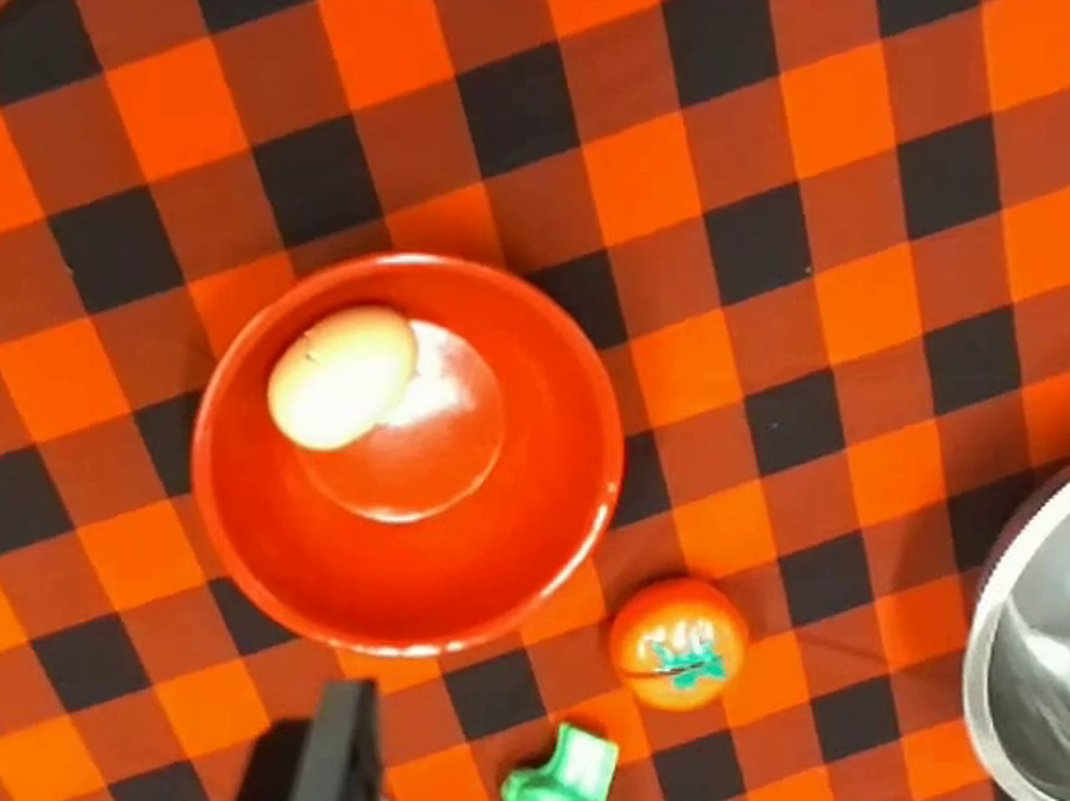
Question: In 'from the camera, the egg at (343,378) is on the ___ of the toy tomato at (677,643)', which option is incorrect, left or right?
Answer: right

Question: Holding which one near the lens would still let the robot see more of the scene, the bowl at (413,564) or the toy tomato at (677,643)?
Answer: the toy tomato

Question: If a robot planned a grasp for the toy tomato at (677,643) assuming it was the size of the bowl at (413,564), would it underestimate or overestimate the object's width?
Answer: overestimate

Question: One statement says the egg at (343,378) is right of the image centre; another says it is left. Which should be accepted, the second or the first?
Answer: the second

